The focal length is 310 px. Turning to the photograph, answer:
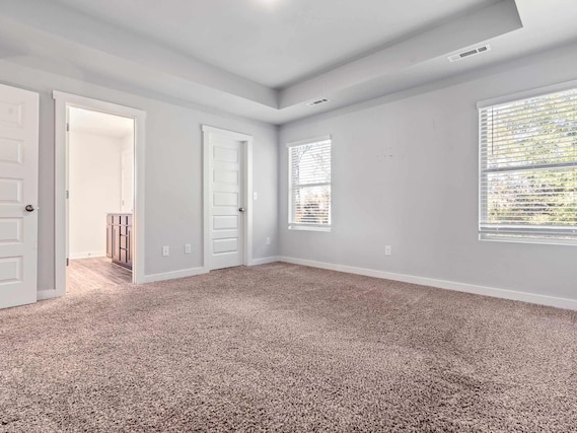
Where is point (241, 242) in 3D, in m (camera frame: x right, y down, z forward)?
(-0.79, 0.44, 5.21)

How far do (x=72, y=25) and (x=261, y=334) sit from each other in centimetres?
311

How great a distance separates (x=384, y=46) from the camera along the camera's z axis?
342 centimetres

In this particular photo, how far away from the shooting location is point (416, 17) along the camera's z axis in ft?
9.58

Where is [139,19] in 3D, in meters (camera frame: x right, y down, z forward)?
(-1.38, -1.82, 2.84)

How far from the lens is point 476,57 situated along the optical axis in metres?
3.16

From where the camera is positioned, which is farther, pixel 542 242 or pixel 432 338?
pixel 542 242

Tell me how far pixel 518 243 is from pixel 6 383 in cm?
421

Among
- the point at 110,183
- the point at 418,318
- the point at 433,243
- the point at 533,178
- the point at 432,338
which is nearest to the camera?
the point at 432,338

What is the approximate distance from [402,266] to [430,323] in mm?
1588

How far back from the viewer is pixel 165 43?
3.26m

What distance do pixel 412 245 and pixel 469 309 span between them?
1177mm

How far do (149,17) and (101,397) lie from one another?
9.95 ft

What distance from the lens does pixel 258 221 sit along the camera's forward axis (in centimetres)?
537

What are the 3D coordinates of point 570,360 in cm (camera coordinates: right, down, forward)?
(172, 88, 196)

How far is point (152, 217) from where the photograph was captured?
13.0ft

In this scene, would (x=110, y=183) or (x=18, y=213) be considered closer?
(x=18, y=213)

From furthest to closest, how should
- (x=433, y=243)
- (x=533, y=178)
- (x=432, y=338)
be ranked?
(x=433, y=243)
(x=533, y=178)
(x=432, y=338)

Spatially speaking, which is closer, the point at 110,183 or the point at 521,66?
the point at 521,66

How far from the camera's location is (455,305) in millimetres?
3061

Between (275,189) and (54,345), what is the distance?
406cm

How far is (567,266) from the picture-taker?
2.99 metres

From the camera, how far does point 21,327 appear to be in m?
2.36
